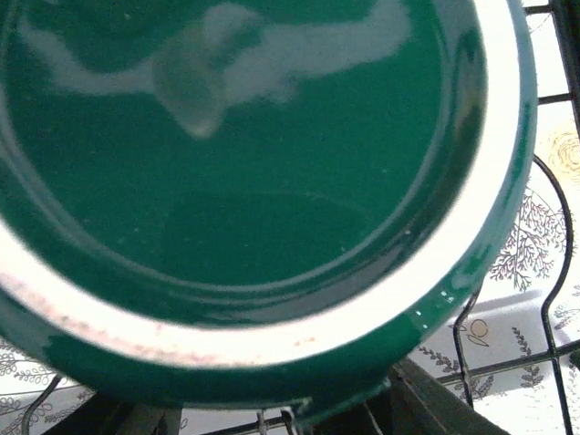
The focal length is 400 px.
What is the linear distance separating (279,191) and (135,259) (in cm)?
2.4

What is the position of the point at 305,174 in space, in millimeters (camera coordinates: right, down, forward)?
(2, -7, 64)

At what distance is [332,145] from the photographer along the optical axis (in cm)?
6.6

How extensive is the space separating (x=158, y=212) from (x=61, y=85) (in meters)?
0.026

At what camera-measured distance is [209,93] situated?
0.212 ft

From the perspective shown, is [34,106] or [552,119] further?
[552,119]

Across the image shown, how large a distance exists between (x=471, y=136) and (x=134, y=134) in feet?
0.177

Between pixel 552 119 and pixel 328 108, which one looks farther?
pixel 552 119

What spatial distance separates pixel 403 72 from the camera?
0.222ft

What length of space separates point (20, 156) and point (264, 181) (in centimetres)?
3.8

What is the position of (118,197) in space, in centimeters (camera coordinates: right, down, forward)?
(-2.7, -0.3, 5.9)

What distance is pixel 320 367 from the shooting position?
2.18 inches

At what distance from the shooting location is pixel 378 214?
6.4cm

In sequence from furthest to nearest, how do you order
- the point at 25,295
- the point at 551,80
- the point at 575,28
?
1. the point at 551,80
2. the point at 575,28
3. the point at 25,295

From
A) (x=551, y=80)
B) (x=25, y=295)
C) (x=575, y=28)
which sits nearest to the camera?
(x=25, y=295)

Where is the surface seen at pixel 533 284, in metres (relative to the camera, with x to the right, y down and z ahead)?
(0.103, 0.029, 0.173)

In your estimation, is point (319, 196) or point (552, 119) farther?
point (552, 119)

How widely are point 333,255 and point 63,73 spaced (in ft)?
0.171

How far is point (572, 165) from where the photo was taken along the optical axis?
0.182 metres

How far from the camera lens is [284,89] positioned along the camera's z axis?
0.217ft

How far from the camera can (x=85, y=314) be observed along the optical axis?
2.07 inches

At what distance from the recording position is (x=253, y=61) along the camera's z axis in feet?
0.217
